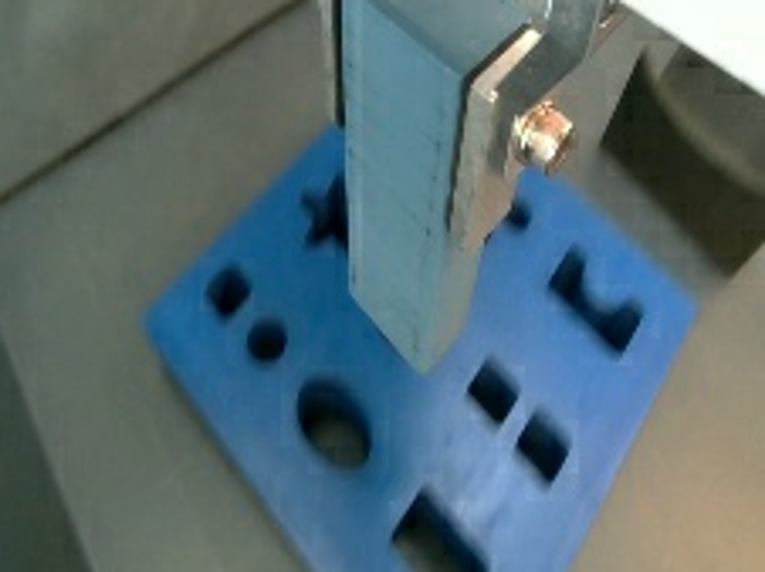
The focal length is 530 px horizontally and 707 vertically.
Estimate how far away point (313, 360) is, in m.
0.282
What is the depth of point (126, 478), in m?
0.302
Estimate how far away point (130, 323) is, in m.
0.339
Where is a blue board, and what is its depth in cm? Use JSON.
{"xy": [455, 506], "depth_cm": 25.6}
